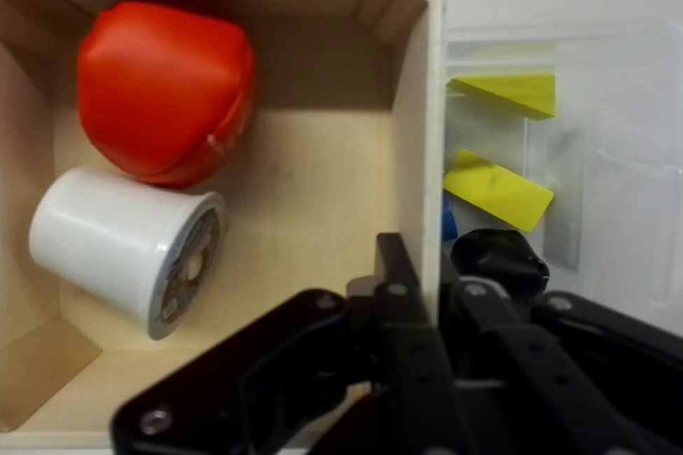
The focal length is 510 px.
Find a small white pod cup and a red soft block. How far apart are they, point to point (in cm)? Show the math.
Small white pod cup: at (105, 234), depth: about 15.2 cm
Red soft block: at (160, 91), depth: about 14.3 cm
Gap across the image: about 4.5 cm
Depth gap = 15.2 - 14.3 = 0.9 cm
Total distance = sqrt(gap across the image^2 + depth gap^2) = sqrt(4.5^2 + 0.9^2) = 4.6 cm
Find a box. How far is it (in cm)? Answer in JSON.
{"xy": [316, 174], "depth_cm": 19.2}
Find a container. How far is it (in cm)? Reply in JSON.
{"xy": [674, 139], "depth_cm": 33.6}
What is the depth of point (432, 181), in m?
0.14
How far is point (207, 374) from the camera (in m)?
0.10
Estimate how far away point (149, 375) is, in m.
0.18
